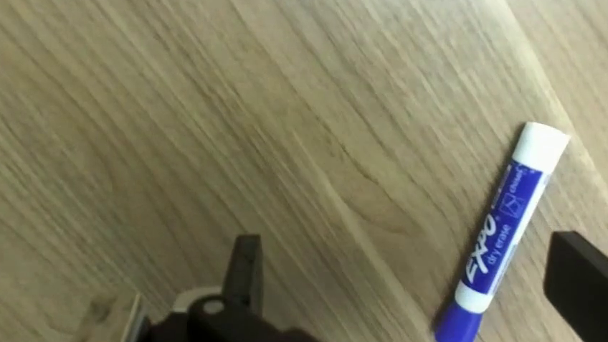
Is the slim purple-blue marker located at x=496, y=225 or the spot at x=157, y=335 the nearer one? spot at x=157, y=335
